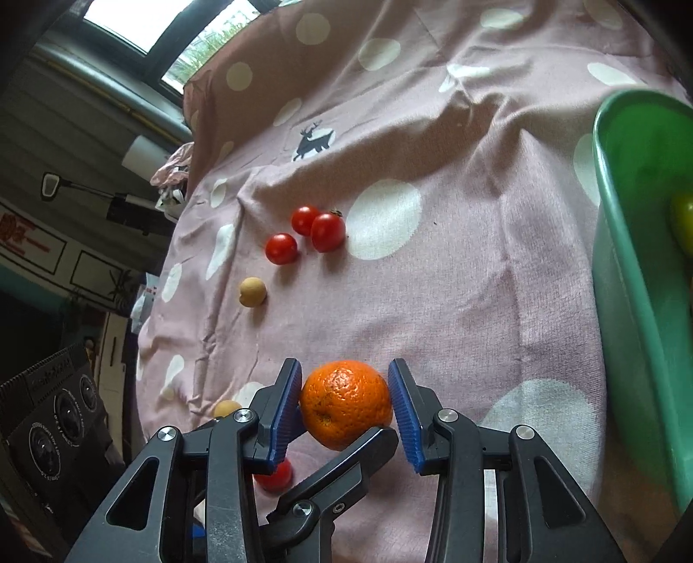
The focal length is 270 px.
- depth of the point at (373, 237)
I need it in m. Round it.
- 0.19 meters
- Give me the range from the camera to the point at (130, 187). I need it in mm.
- 917 millimeters
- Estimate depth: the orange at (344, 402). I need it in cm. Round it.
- 11 centimeters
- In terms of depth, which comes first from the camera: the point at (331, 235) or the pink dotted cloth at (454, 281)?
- The pink dotted cloth at (454, 281)
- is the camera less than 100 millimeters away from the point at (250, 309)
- No
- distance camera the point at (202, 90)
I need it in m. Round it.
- 0.39 meters
